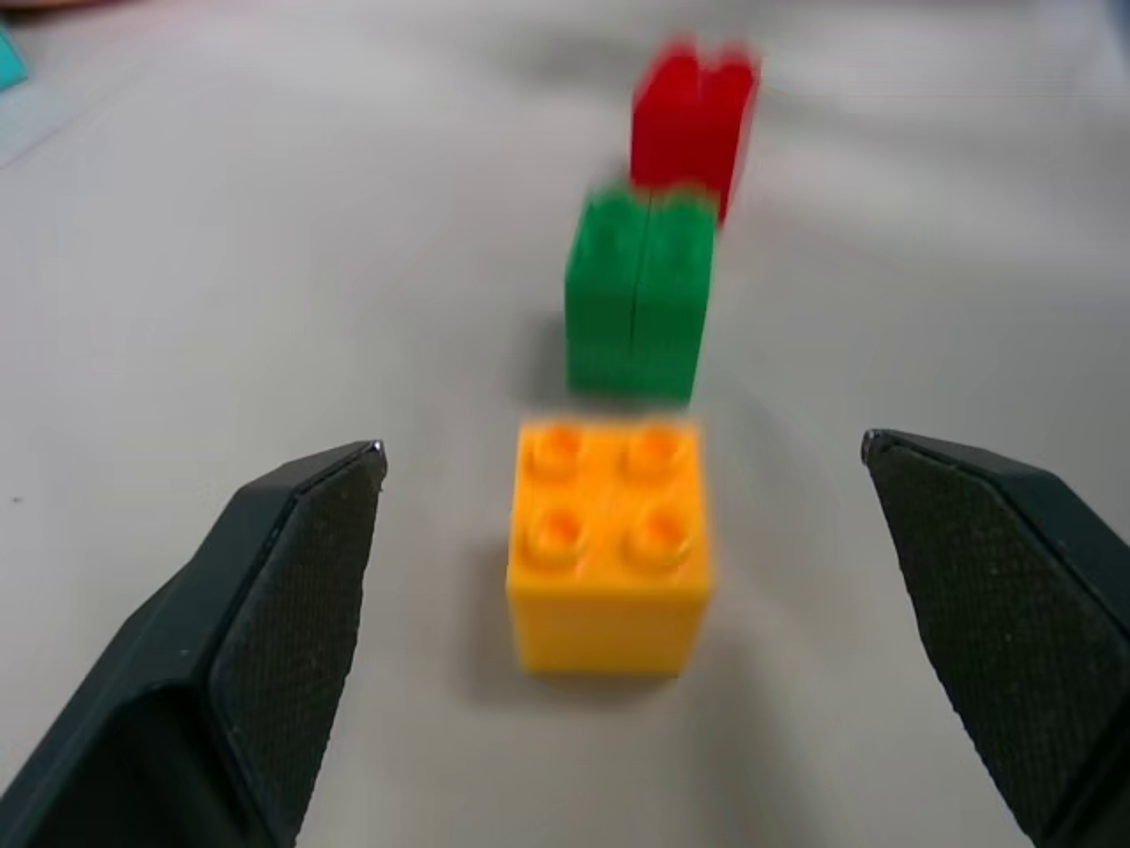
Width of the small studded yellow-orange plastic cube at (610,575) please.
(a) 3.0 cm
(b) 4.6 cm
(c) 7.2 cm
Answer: a
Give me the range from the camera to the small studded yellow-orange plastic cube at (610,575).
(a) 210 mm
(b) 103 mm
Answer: b
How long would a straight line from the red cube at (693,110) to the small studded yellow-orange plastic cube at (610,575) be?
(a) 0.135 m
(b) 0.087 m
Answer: a
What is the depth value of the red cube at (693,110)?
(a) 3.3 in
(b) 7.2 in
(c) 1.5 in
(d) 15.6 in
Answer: b
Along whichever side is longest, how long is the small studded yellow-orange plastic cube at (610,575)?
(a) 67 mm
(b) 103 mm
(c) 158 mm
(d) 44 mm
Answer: d
